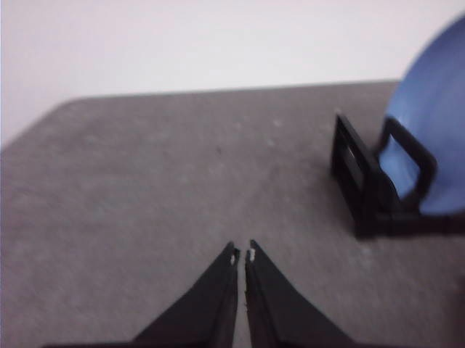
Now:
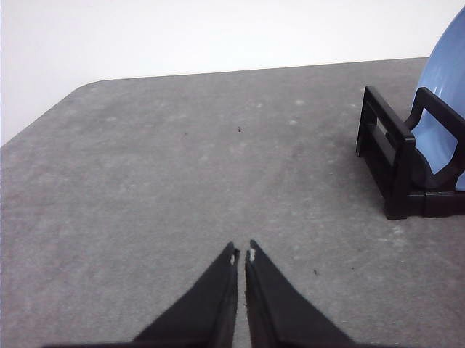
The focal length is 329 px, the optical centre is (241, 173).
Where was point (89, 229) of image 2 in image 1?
[66, 253]
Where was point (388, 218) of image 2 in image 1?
[357, 239]
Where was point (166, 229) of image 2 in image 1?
[143, 252]
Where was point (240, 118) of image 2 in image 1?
[220, 139]
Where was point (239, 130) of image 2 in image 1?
[218, 150]
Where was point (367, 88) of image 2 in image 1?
[338, 115]
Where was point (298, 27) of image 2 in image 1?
[276, 51]
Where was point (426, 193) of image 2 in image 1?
[392, 217]
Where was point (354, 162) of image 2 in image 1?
[327, 184]
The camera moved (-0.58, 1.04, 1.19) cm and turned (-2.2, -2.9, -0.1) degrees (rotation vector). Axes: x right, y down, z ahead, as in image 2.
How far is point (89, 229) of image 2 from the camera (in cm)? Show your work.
Match in image 1: (66, 253)
Lens distortion: small
Corrected for the turn = (66, 253) rotated by (2.2, 2.9, 0.1) degrees = (88, 238)
Shift in y = 238 - 229 = 9 px, too small to triangulate
Estimated depth ≈ 31.5 cm
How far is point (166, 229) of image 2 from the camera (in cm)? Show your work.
Match in image 1: (143, 252)
Lens distortion: small
Corrected for the turn = (143, 252) rotated by (2.2, 2.9, 0.1) degrees = (161, 238)
Shift in y = 238 - 229 = 9 px, too small to triangulate
Estimated depth ≈ 30.6 cm
